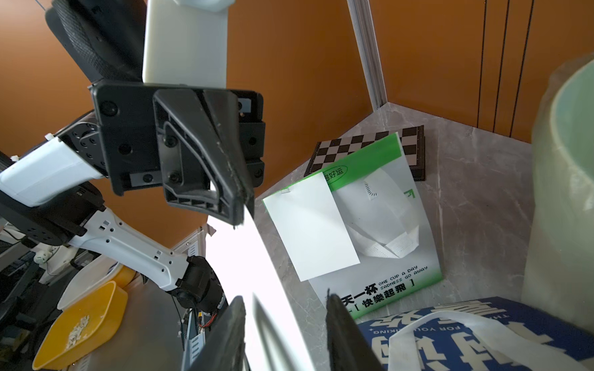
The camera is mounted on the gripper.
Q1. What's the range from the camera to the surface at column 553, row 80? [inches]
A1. Roughly 8.6 in.

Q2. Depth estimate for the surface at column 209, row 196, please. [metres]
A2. It's 0.111 m away.

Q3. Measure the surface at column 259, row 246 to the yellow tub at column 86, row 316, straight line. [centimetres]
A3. ~100.8 cm

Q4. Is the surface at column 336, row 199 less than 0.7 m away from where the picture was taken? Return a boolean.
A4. true

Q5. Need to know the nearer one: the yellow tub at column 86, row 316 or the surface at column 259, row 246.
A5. The surface at column 259, row 246 is nearer the lens.

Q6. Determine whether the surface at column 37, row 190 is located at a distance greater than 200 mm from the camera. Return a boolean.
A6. true

